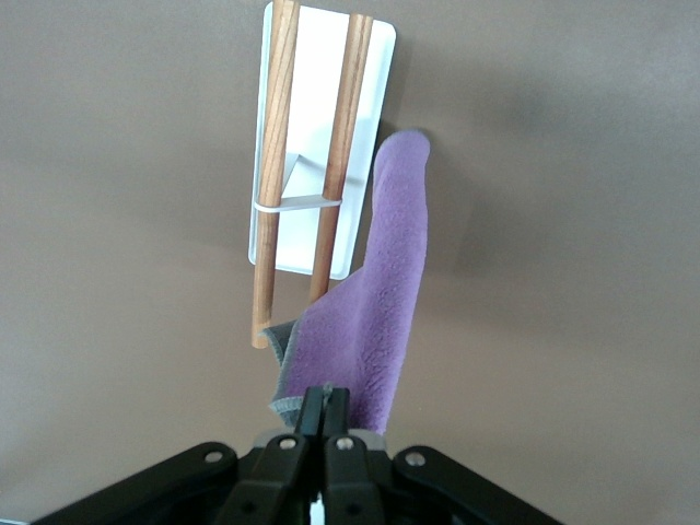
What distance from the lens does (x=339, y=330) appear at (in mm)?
192

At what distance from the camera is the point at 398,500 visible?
0.107 meters

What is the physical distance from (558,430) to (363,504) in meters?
0.566

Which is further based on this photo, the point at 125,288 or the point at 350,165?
the point at 125,288

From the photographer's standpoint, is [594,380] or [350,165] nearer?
[350,165]

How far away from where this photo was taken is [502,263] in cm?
44.0

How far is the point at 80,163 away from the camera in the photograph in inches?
15.97

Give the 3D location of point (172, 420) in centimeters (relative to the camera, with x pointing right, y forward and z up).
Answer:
(-24.8, 57.8, -21.0)

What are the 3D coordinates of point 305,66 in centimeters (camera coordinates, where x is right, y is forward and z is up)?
(-4.0, 35.5, 16.9)

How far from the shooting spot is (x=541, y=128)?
373 mm

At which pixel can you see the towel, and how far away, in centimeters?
(372, 318), 17.8 centimeters

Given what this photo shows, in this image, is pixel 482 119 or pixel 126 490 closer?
pixel 126 490

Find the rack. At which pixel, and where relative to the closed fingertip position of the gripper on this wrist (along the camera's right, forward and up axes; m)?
(316, 142), offset (-0.023, 0.222, 0.176)

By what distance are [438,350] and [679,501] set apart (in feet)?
1.522

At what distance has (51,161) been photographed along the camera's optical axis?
40.6cm

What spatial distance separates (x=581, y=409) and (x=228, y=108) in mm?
539

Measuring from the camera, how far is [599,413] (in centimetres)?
53.8

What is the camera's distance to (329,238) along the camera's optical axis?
1.066 ft

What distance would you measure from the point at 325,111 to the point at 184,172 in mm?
150
